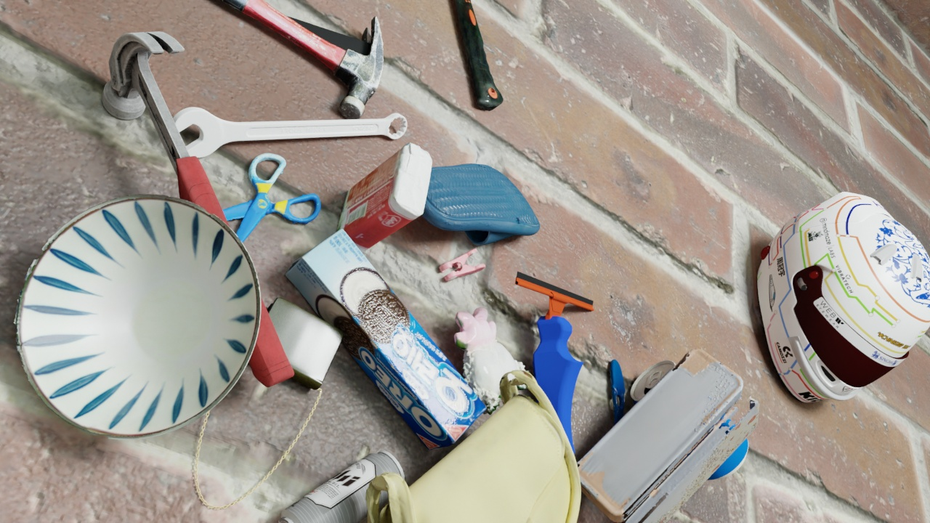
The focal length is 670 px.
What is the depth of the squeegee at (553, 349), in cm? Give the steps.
Edges: (538, 279), (572, 446)
True size ≈ 19.2 cm
Size in pixels = √((572 - 538)² + (446 - 279)²) = 170 px
Depth = focal length × true size / size in pixels = 670 × 19.2 / 170 = 75.7 cm
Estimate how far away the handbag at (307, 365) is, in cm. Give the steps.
Edges: (318, 318), (205, 507)
True size ≈ 19.0 cm
Size in pixels = √((318 - 205)² + (507 - 318)²) = 220 px
Depth = focal length × true size / size in pixels = 670 × 19.0 / 220 = 57.9 cm
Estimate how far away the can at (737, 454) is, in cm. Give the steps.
Edges: (642, 372), (738, 469)
True size ≈ 17.0 cm
Size in pixels = √((738 - 642)² + (469 - 372)²) = 136 px
Depth = focal length × true size / size in pixels = 670 × 17.0 / 136 = 83.8 cm
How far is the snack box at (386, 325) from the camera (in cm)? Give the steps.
Edges: (311, 249), (462, 434)
True size ≈ 23.0 cm
Size in pixels = √((462 - 311)² + (434 - 249)²) = 239 px
Depth = focal length × true size / size in pixels = 670 × 23.0 / 239 = 64.5 cm
